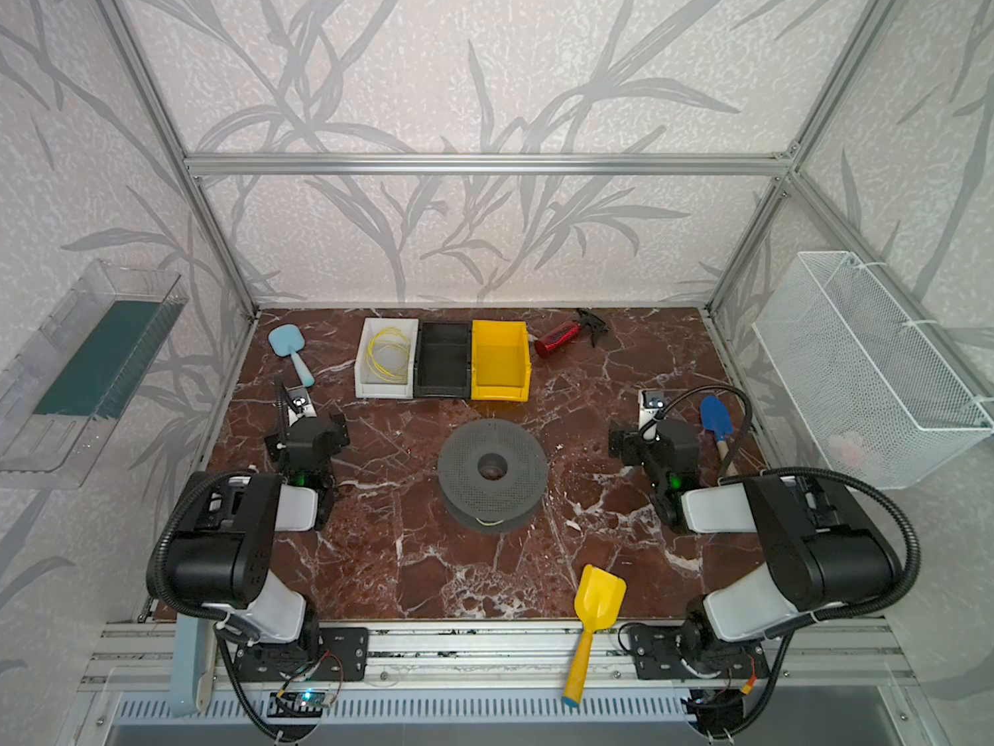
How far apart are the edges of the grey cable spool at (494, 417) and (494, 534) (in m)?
0.211
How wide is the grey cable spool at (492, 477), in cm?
19.9
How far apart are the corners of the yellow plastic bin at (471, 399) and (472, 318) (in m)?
0.190
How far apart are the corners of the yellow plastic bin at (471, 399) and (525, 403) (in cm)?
11.5
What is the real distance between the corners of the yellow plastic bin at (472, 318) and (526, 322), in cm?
12.3
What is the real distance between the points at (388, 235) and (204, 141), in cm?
40.0
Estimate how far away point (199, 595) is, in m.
0.455
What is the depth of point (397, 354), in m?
1.124
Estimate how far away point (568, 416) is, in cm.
103.8
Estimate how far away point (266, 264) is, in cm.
117.7
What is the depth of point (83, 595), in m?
0.739
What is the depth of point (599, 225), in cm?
111.0
